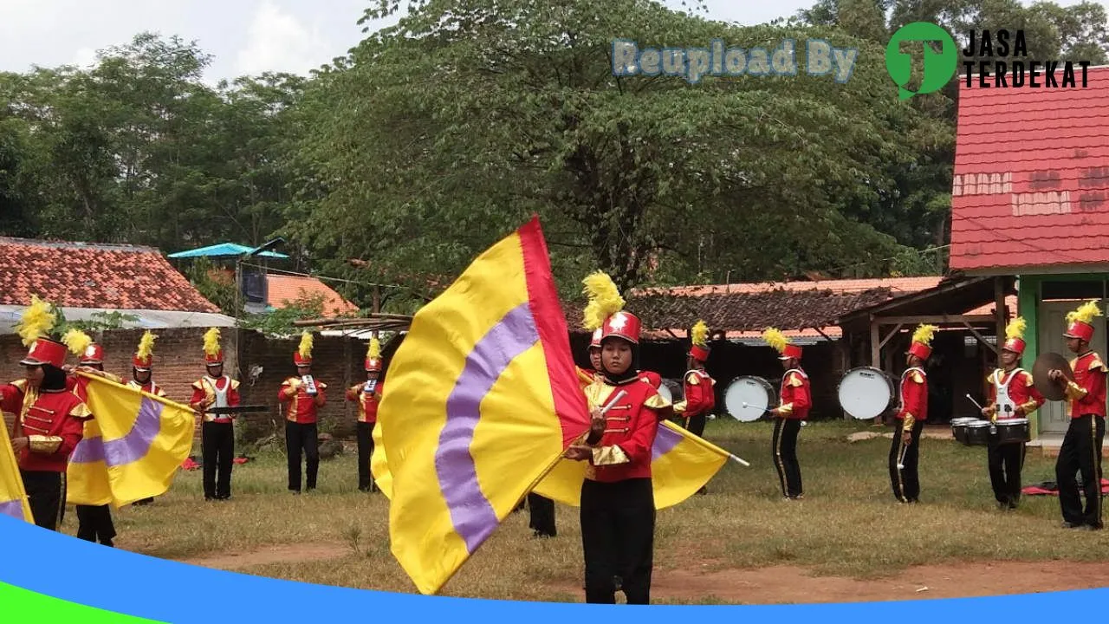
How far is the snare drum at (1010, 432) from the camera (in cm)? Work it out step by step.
Edge pixels: (990, 431), (1030, 430)
True size: about 37.0 cm
Size in the image = sqrt((1030 - 990)^2 + (431 - 430)^2) = 40 px
Focal length: about 1310 px
Distance from the camera = focal length * true size / size in the image = 1310 * 37.0 / 40 = 1211.8 cm
